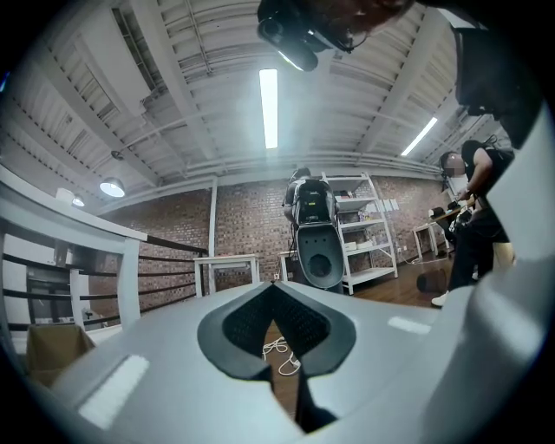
I need the actual distance from the spot at (292, 100) to the spot at (358, 203), not the on-screen one. (Unit: m) Answer in a sentence.
They're about 2.31 metres apart.

I need the actual distance from the spot at (282, 134) to the spot at (355, 130), not the on-screen one. (Unit: m) Answer in a sentence.
They're about 1.79 metres apart.

I need the actual distance from the spot at (336, 143) to the spot at (234, 144), not the on-screen one. (Unit: m) Answer in a sentence.
They're about 2.53 metres apart.

Depth to the spot at (336, 143), please. (Unit: m) Tell me briefly.
Close to 2.90 metres.

